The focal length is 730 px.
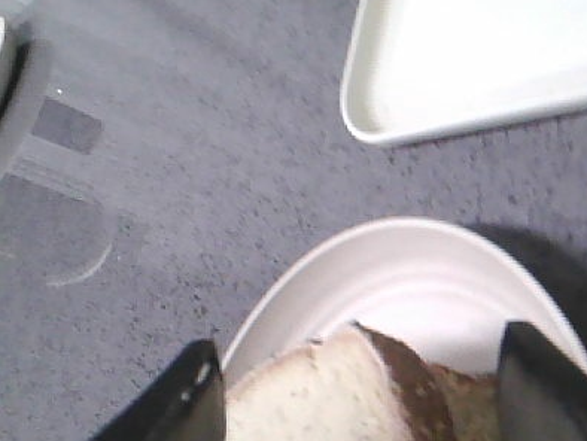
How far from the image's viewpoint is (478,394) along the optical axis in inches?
7.81

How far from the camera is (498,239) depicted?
245 mm

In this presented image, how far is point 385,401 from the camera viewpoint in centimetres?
17.0

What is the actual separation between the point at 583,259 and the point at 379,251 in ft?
0.231

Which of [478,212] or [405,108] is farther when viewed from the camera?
[405,108]

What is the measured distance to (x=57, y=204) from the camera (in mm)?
620

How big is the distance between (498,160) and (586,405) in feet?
0.583

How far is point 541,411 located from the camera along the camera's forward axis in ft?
0.293

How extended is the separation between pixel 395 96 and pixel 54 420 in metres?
0.306

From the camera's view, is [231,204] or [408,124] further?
[231,204]

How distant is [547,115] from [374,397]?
11.7cm

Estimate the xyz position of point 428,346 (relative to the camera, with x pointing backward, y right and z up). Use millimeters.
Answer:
(-238, 44, -41)

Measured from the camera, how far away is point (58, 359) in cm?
50.1

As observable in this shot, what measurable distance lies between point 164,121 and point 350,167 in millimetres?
204

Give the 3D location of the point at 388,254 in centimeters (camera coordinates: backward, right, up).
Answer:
(-25.6, 3.3, -1.2)

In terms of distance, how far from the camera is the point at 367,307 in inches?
10.48

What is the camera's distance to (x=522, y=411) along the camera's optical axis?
0.323 ft

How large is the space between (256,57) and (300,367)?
0.248 m

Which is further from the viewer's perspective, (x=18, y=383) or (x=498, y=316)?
(x=18, y=383)

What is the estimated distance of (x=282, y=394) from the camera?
0.203 metres

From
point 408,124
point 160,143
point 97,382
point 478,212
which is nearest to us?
point 478,212

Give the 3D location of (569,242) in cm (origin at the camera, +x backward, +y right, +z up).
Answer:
(-22.2, 8.5, -0.7)

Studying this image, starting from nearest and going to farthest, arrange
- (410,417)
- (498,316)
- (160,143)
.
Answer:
(410,417)
(498,316)
(160,143)
